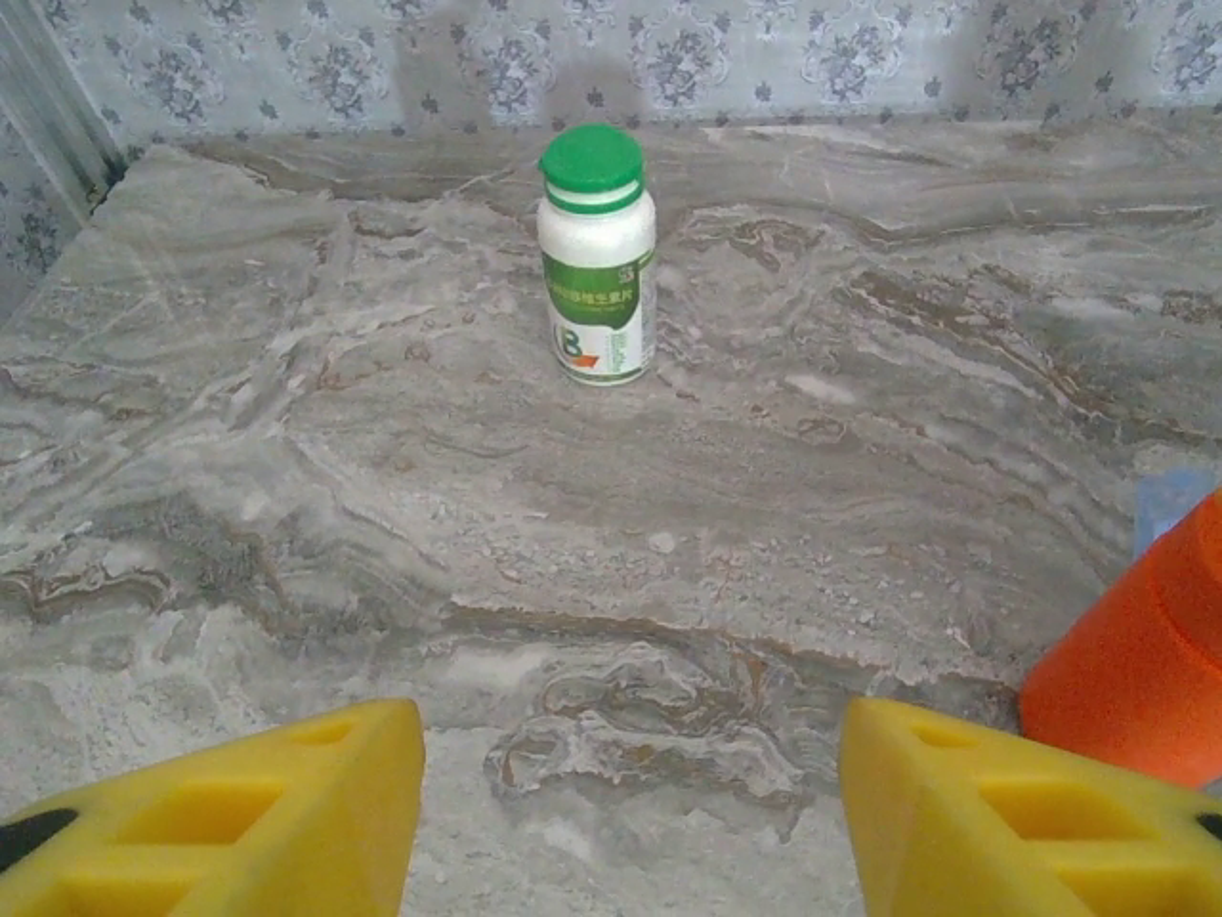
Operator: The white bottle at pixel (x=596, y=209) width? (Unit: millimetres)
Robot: ~45 mm
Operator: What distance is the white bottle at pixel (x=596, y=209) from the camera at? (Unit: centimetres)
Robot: ~29.0 cm
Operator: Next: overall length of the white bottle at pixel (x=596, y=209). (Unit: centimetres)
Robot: ~11.3 cm
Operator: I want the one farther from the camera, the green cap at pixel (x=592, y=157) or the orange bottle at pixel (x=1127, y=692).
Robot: the green cap
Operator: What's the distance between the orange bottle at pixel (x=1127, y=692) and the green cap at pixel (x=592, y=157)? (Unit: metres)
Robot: ~0.251 m
